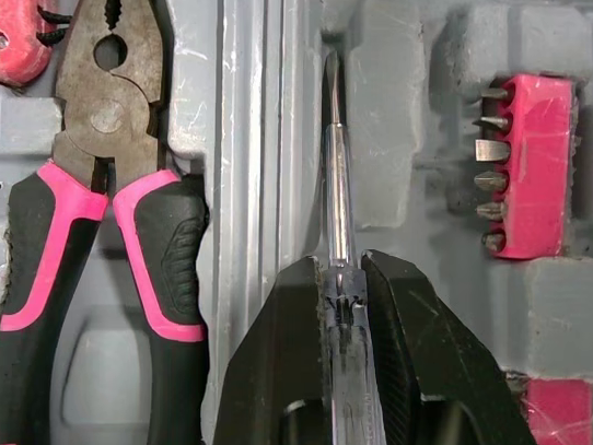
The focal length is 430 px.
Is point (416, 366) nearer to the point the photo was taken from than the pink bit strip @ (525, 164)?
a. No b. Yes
b
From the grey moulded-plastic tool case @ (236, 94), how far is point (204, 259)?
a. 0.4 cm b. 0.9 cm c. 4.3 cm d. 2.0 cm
c
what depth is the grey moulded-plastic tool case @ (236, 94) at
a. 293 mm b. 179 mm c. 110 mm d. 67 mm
c
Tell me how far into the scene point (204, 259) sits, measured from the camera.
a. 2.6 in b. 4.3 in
b
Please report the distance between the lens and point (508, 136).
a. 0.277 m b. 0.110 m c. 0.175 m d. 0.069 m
b
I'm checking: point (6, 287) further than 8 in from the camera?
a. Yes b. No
b
